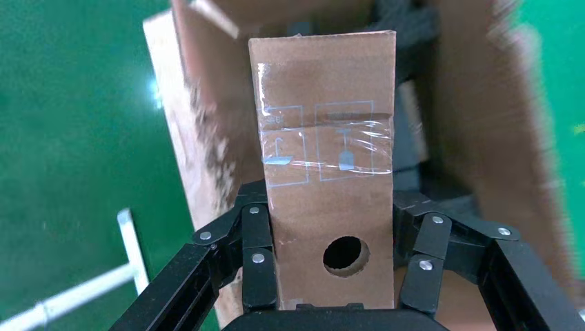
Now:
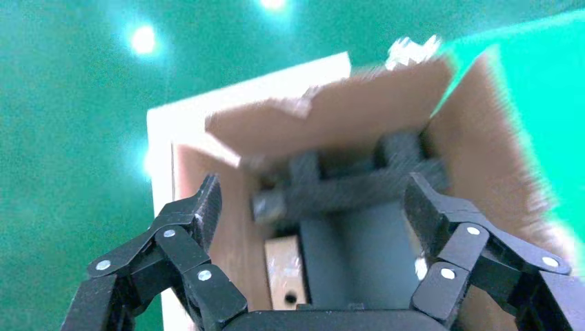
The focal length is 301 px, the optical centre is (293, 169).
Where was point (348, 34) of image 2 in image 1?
out of view
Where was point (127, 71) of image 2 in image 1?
out of view
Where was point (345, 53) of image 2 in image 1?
out of view
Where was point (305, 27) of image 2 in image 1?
out of view
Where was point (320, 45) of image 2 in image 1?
out of view
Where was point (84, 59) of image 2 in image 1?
out of view
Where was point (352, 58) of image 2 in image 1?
out of view
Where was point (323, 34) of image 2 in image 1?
out of view
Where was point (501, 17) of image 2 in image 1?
out of view
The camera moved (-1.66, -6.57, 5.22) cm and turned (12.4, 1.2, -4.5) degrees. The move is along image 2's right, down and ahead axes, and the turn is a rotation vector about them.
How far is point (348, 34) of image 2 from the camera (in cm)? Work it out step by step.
Match in image 1: out of view, so can't triangulate
Depth by eye ≈ 46.6 cm
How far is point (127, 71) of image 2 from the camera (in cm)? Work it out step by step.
Match in image 1: out of view, so can't triangulate
Depth by eye ≈ 52.5 cm
